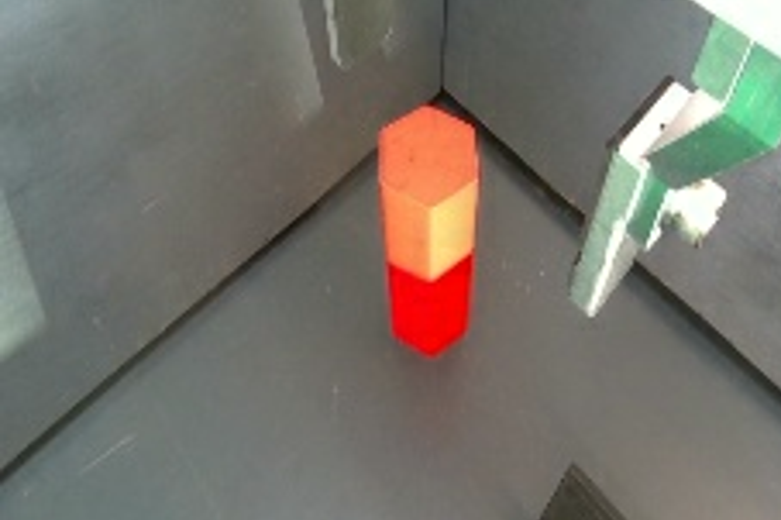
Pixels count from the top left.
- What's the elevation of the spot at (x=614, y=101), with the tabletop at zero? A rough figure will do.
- 2 inches.
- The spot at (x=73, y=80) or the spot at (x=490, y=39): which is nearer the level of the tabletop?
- The spot at (x=490, y=39).
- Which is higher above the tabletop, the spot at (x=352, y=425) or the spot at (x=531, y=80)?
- The spot at (x=531, y=80).
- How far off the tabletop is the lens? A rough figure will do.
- 11 inches.
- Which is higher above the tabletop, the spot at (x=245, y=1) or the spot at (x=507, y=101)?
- The spot at (x=245, y=1).
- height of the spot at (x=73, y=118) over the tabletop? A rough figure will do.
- 3 inches.
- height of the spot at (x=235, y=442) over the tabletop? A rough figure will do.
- 0 inches.
